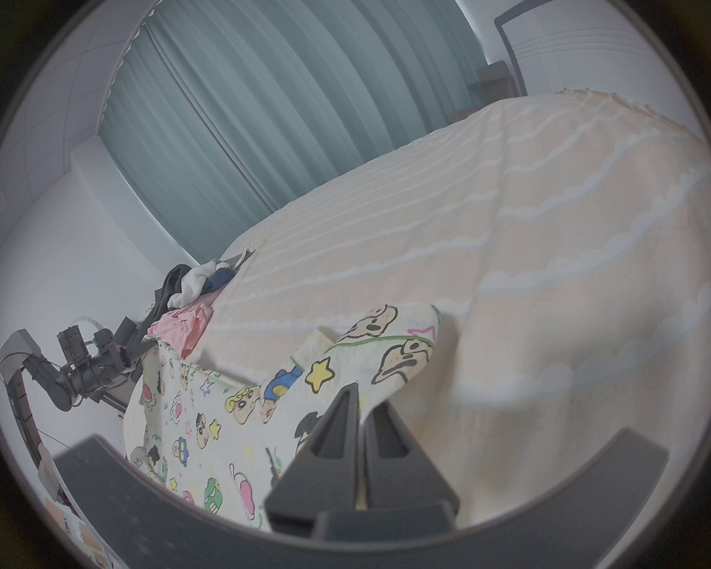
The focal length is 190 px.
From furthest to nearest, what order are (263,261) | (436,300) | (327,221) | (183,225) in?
(183,225)
(263,261)
(327,221)
(436,300)

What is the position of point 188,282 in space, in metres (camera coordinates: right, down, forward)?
(-0.528, -0.006, 0.487)

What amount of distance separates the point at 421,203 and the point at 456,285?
18.8 centimetres

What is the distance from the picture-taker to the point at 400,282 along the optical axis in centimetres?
19.8

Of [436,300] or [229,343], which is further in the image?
[229,343]

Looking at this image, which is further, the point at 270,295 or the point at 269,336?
the point at 270,295

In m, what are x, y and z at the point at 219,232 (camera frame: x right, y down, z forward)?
(-1.383, -0.537, 1.670)

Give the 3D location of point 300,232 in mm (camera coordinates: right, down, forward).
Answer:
(-156, -149, 525)

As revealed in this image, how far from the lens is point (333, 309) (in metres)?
0.225

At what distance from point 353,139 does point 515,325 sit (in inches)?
50.64

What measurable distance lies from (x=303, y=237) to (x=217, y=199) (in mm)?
1564

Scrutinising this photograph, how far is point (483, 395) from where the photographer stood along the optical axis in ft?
0.302

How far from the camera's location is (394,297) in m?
0.189

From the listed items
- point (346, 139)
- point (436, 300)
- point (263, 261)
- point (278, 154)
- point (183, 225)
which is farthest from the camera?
point (183, 225)

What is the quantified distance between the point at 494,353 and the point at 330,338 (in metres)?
0.144

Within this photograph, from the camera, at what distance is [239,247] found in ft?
3.151

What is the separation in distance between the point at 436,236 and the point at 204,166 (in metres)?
1.880

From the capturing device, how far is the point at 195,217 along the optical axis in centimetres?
155.0

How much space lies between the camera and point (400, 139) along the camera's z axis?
38.44 inches

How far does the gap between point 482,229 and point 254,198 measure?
1.660m

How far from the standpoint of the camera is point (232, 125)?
3.101 ft

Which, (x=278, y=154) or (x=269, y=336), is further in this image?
(x=278, y=154)

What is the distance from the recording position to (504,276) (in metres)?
0.128
